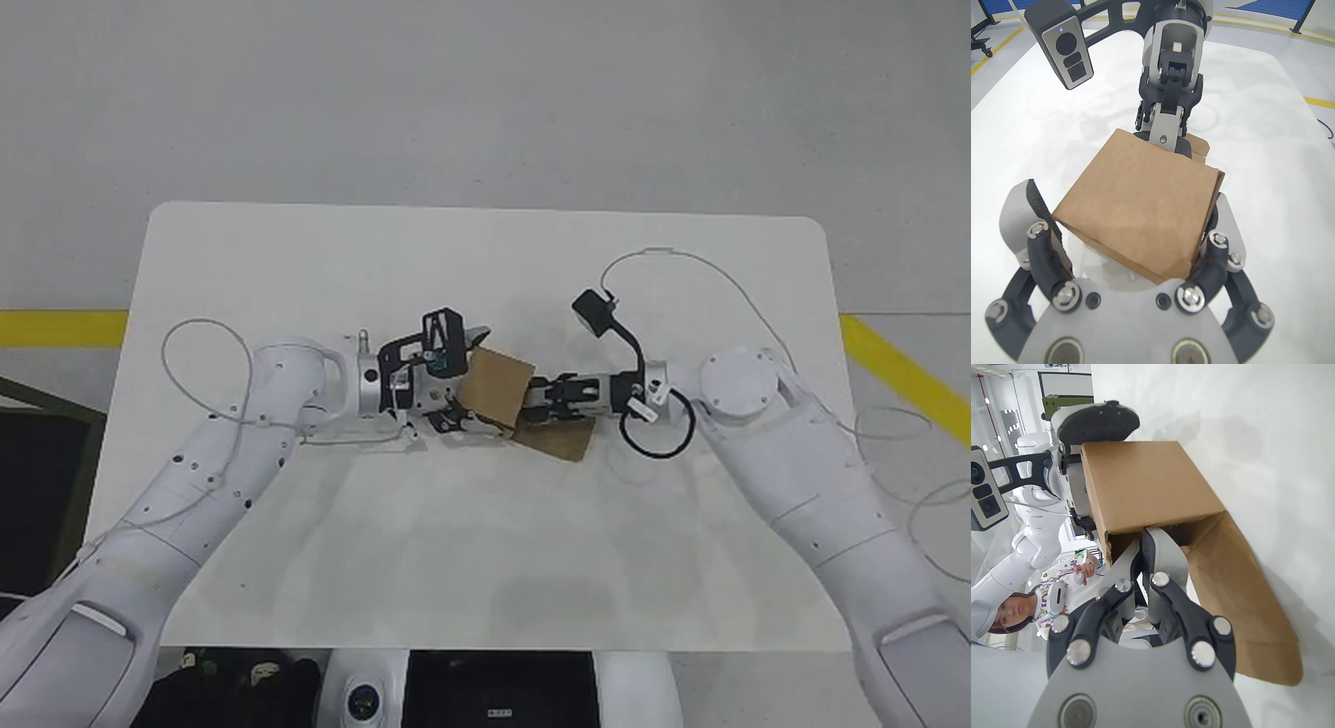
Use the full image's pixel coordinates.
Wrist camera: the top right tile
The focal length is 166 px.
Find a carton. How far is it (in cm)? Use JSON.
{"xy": [1143, 179], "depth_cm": 10.5}
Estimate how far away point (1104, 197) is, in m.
0.10
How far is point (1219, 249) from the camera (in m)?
0.08
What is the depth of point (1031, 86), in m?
0.29
